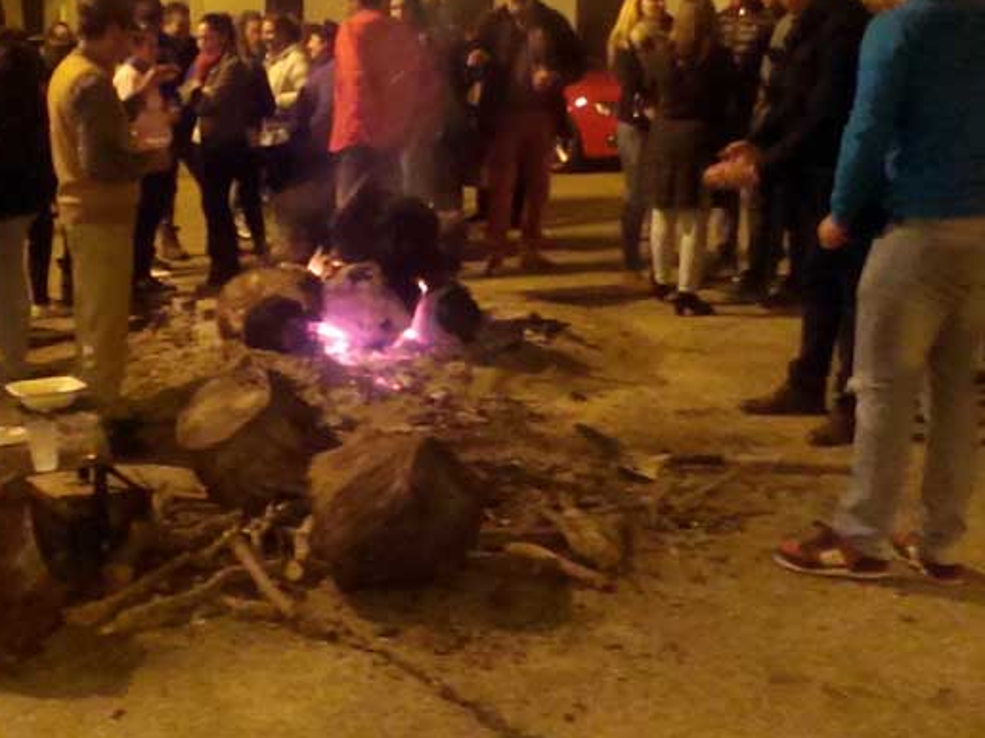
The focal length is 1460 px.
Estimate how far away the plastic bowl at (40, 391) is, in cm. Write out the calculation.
Opposite edges: (5, 395), (86, 385)
True size: about 28.5 cm
Size in the image = sqrt((86 - 5)^2 + (395 - 385)^2) = 82 px
Distance = focal length * true size / size in the image = 1460 * 28.5 / 82 = 507.4 cm
